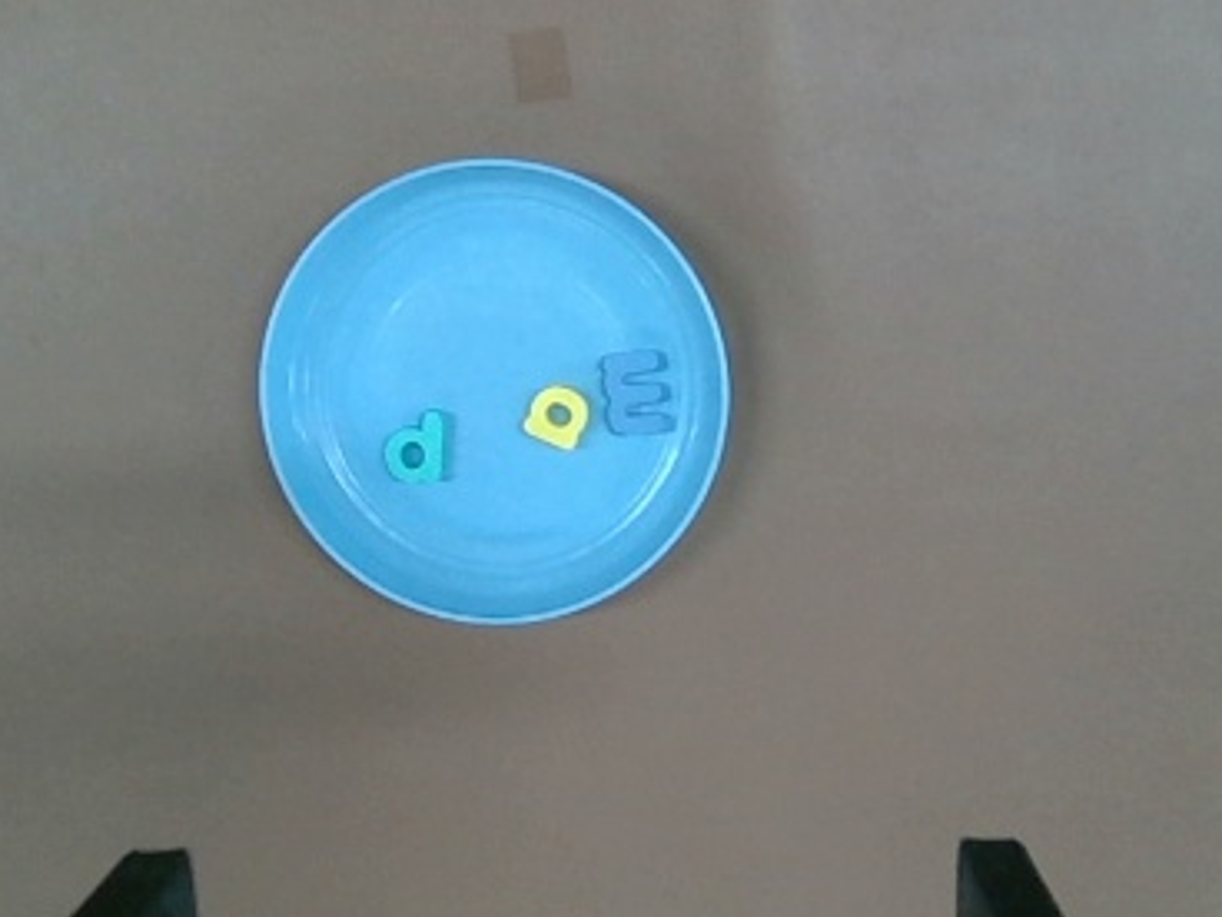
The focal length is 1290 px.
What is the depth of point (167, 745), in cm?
58.3
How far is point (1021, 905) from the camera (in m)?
0.130
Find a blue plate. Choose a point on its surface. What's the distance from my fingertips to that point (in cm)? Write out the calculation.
Where the fingertips would meet: pixel (583, 870), depth: about 16.4 cm
Blue plate: pixel (496, 360), depth: about 56.3 cm
Forward = object depth - fingertip depth = 56.3 - 16.4 = 39.9 cm
Right of the fingertips: about -6.3 cm
Down from the fingertips: about -7.2 cm
Straight-line distance = sqrt(forward^2 + right^2 + down^2) = sqrt(39.9^2 + (-6.3)^2 + (-7.2)^2) = 41.0 cm
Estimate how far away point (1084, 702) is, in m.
0.584
